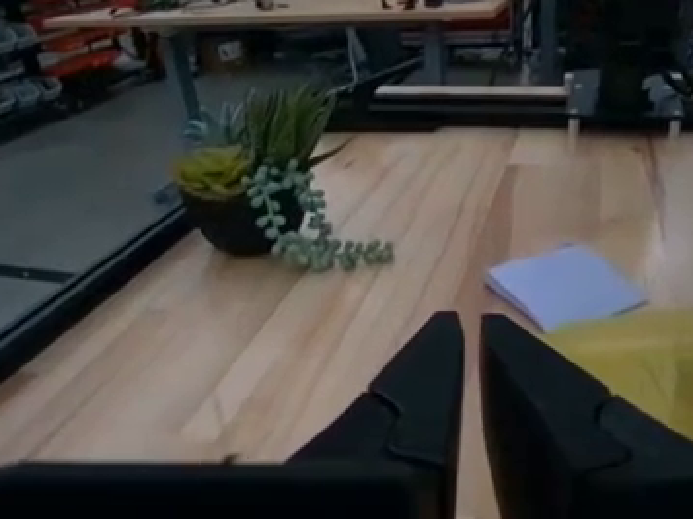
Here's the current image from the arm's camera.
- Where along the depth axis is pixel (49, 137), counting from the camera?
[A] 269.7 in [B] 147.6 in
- [B]
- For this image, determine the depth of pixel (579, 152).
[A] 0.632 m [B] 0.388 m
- [A]
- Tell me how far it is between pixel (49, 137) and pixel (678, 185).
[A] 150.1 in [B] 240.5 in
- [A]
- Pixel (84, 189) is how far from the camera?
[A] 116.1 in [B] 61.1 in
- [A]
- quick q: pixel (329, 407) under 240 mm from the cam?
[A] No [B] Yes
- [A]
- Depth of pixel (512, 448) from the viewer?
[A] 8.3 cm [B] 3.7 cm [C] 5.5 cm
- [A]
